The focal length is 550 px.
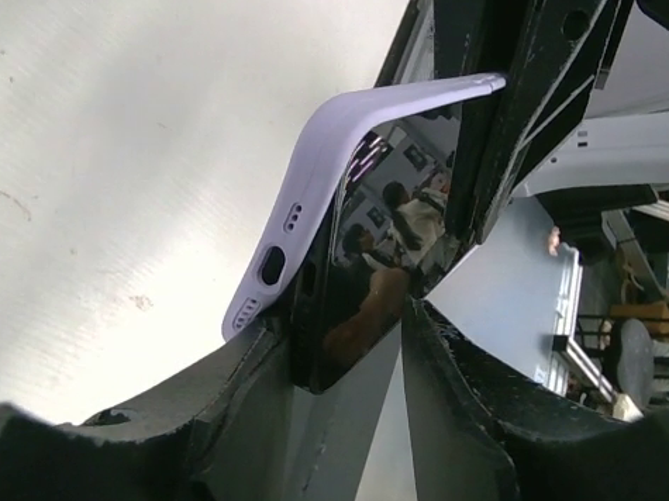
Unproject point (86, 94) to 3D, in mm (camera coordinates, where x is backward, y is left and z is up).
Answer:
(-375, 167, 105)

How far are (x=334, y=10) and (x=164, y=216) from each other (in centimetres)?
31.0

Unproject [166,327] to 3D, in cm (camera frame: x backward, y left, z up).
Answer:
(-39.9, 12.0, -5.5)

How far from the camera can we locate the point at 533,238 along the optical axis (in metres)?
0.858

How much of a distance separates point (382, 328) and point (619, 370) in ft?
5.639

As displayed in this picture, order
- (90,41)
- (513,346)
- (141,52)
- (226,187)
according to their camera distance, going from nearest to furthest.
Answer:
(90,41)
(141,52)
(226,187)
(513,346)

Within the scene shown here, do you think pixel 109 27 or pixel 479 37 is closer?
pixel 479 37

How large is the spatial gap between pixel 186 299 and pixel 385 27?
412 mm

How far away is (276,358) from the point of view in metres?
0.114

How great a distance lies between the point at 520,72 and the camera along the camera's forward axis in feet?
0.610

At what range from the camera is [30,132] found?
13.60 inches

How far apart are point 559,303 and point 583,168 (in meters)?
0.487

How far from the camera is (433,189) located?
18.7cm

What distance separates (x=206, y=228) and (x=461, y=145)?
0.277 meters

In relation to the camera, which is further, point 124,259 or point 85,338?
point 124,259

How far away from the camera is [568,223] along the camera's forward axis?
87.8cm

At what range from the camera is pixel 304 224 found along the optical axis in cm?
12.2

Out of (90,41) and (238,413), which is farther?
(90,41)

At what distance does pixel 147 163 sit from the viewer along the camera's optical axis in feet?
1.319

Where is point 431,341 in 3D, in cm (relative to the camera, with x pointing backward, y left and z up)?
(-10.9, -1.9, -1.8)

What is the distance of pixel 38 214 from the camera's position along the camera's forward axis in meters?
0.344

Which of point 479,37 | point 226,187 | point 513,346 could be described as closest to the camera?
point 479,37

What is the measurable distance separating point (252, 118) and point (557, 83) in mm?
334
